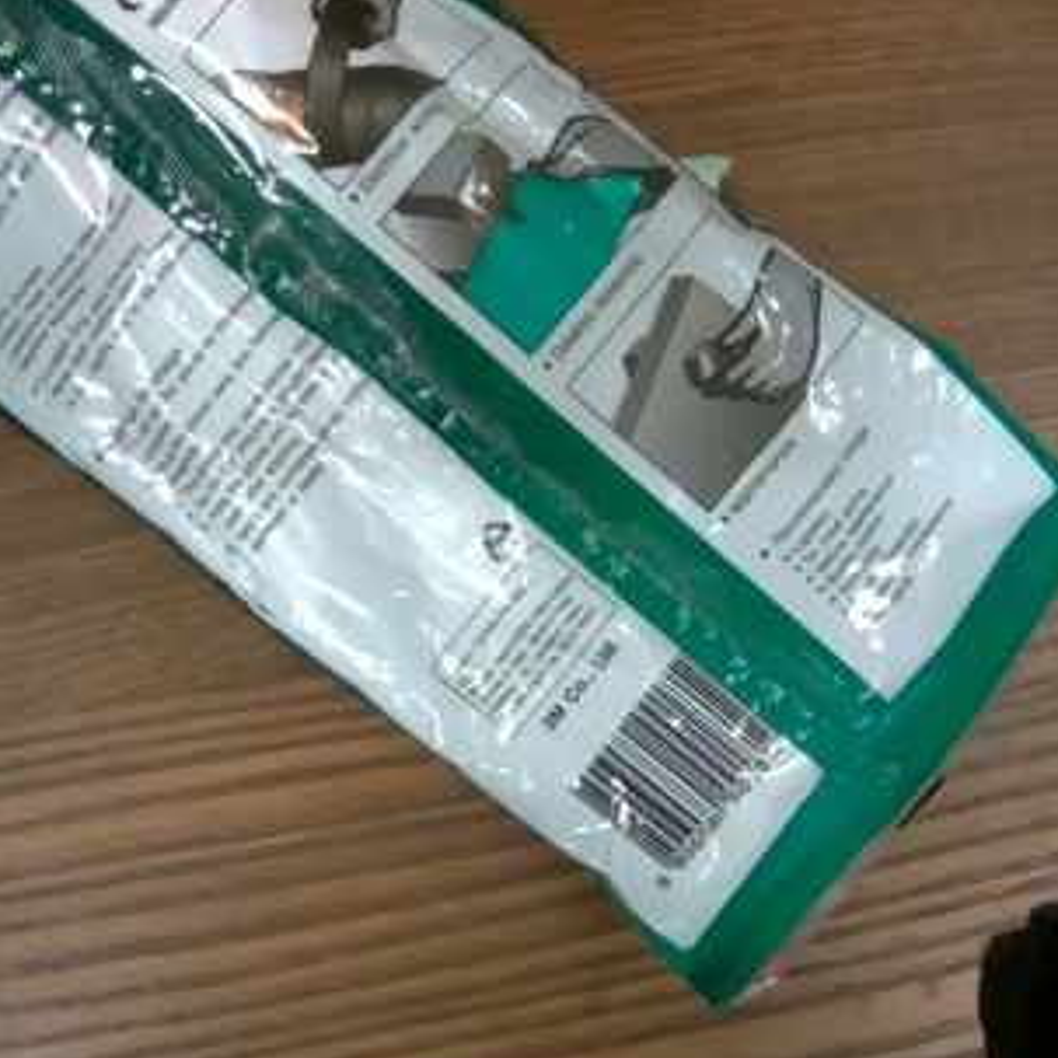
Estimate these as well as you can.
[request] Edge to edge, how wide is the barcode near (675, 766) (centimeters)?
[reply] 3.5
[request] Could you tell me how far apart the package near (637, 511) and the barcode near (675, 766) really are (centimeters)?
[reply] 5.3
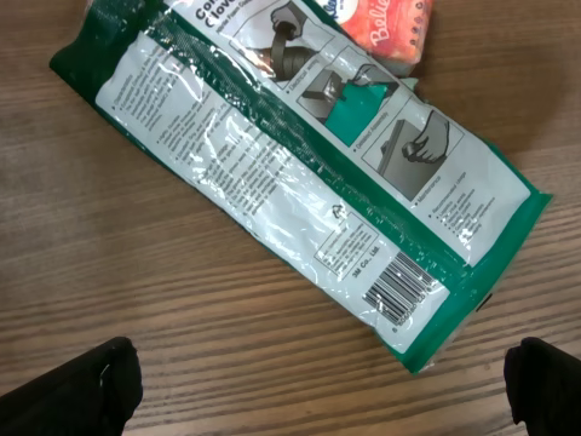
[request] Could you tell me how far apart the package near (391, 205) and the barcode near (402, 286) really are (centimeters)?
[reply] 4.9
